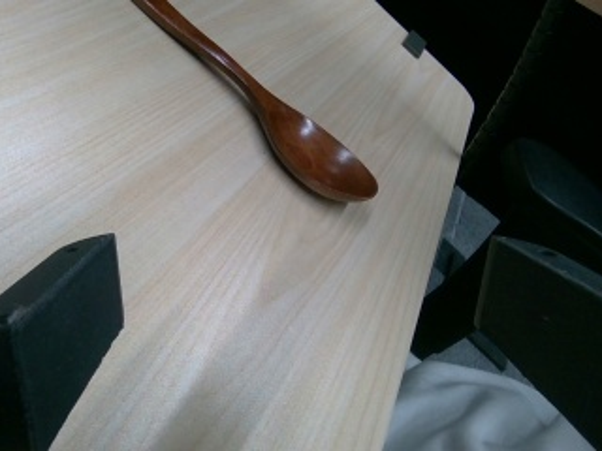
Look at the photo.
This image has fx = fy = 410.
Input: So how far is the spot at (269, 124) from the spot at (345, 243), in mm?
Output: about 68 mm
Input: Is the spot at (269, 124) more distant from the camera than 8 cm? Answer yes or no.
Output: yes
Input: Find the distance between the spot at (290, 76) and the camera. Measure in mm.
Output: about 249 mm
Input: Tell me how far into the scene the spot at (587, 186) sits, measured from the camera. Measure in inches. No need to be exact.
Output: about 15 in
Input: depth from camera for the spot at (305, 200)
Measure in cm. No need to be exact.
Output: about 20 cm
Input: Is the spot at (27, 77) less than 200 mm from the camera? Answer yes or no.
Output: yes
